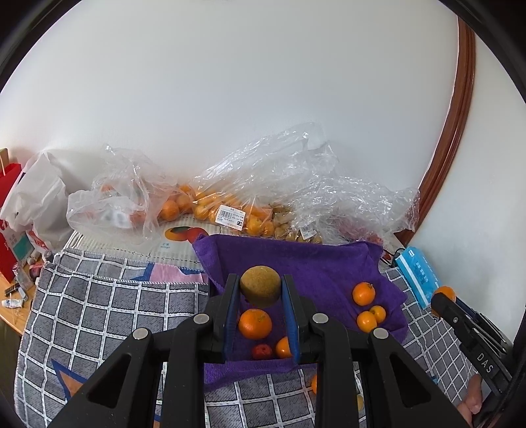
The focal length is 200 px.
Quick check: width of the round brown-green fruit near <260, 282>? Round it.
2 centimeters.
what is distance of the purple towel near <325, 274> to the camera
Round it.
35 centimeters.
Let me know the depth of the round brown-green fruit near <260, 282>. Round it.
11 centimeters.
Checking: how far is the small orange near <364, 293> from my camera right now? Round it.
30 centimeters.
